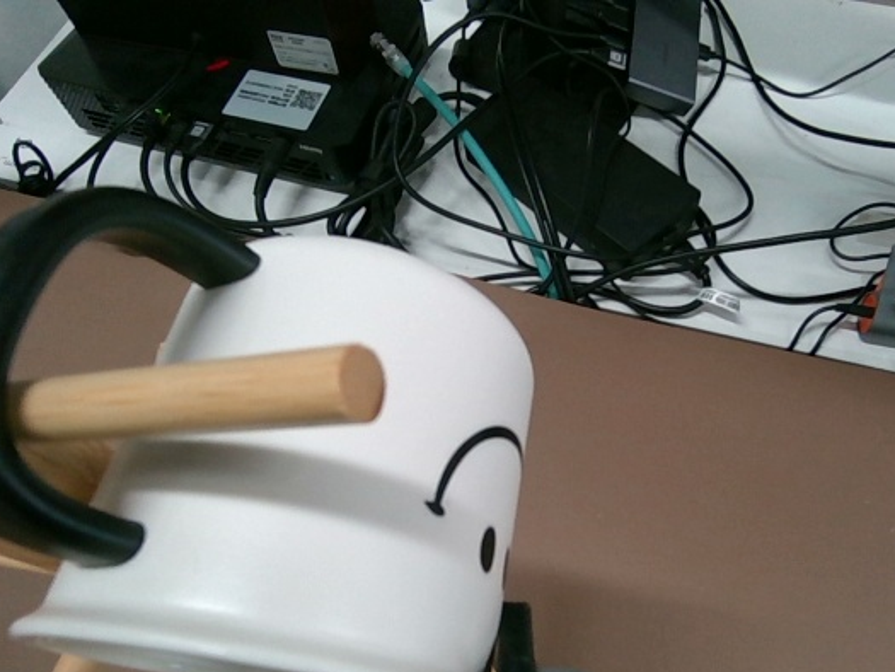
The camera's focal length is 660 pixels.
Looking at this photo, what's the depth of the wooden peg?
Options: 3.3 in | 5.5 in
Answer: 3.3 in
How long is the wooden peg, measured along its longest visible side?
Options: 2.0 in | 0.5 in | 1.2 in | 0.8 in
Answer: 2.0 in
